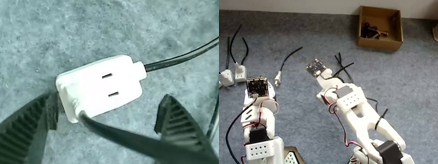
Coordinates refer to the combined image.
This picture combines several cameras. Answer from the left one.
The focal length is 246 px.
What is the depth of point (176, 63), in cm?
17.4
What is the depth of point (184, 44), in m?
0.176
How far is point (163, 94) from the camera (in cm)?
17.3
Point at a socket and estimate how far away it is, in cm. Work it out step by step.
Pixel: (99, 84)
Endpoints: (61, 101), (145, 71)
Apparent size = sqrt((145 - 61)**2 + (101 - 71)**2) = 89 px
Real size ~ 5.6 cm
Distance from the camera = focal length * real size / apparent size = 246 * 5.6 / 89 = 15.5 cm
